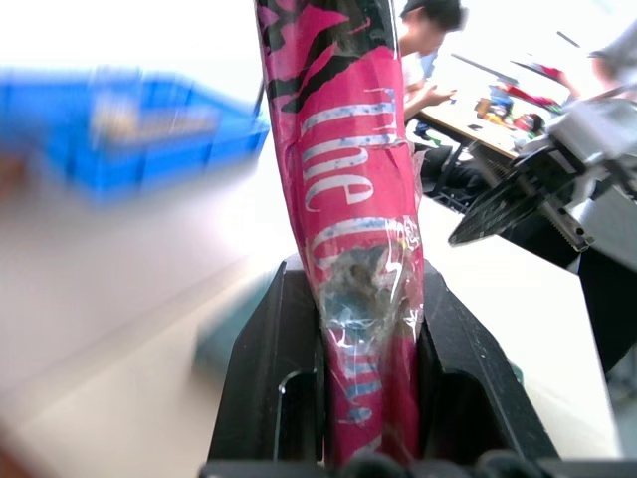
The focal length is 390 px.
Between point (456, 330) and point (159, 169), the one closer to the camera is point (456, 330).
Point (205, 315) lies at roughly 12.9 in from the camera.
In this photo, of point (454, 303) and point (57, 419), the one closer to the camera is point (454, 303).
